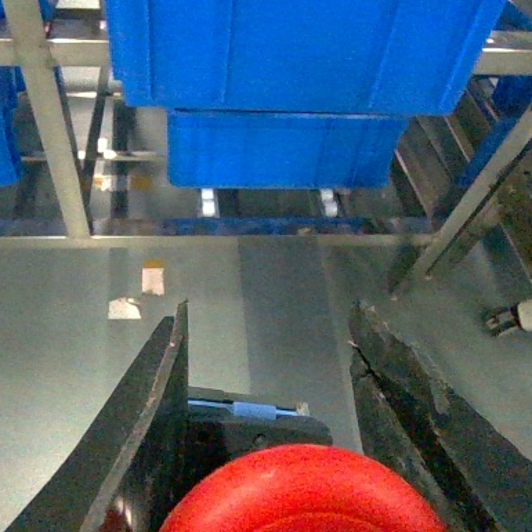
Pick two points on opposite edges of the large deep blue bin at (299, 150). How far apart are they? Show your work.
Physical span ≈ 40.0 cm
Opposite edges: (169, 148), (393, 153)
Apparent span = √((393 − 169)² + (153 − 148)²) = 224 px
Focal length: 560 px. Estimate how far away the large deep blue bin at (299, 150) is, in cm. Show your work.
Depth = focal length × physical span ÷ apparent span = 560 × 40.0 ÷ 224 = 100.0 cm
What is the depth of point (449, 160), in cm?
107.2
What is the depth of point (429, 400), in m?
0.073
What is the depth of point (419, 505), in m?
0.071
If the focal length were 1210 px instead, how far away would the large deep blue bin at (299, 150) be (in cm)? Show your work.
Depth = focal length × physical span ÷ apparent span = 1210 × 40.0 ÷ 224 = 216.1 cm
